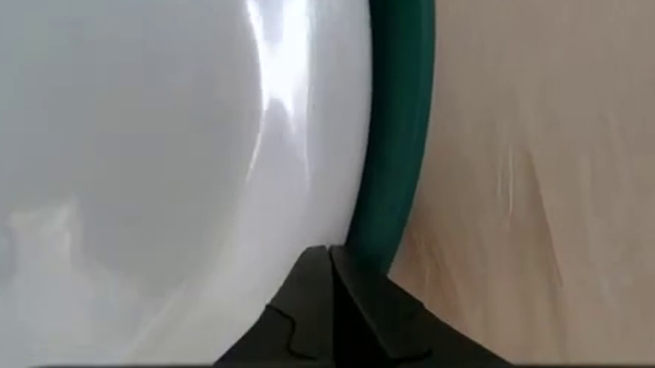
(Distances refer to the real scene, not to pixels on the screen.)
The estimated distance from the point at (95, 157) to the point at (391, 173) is 72 mm.
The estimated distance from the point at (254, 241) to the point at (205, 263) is 14 mm.
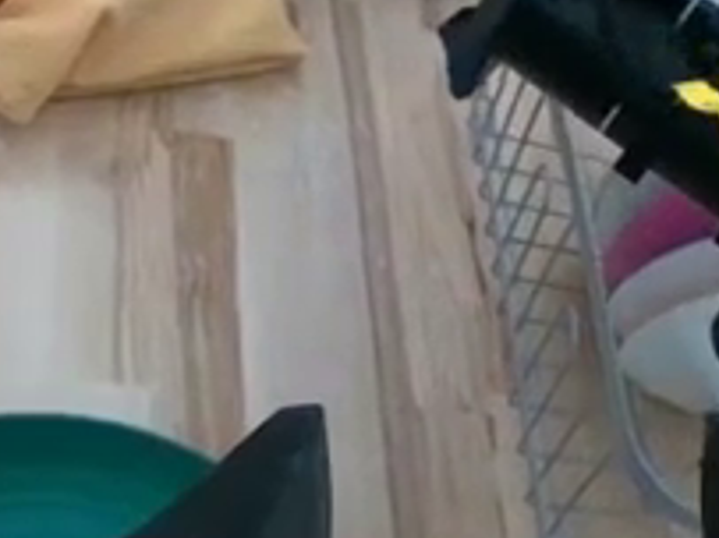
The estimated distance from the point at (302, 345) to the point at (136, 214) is 108 mm.
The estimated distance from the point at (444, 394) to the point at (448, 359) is 22 mm.
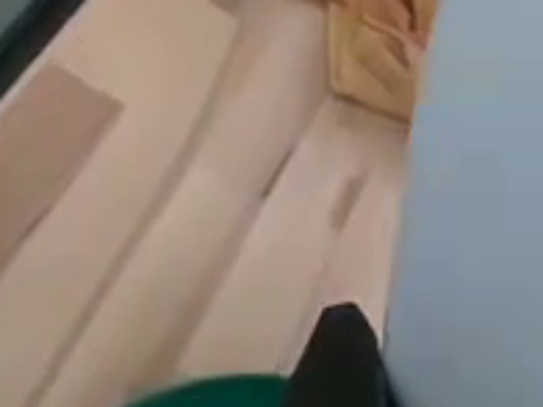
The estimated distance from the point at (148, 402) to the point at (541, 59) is 335 mm.
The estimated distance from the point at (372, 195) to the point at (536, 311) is 455 mm.
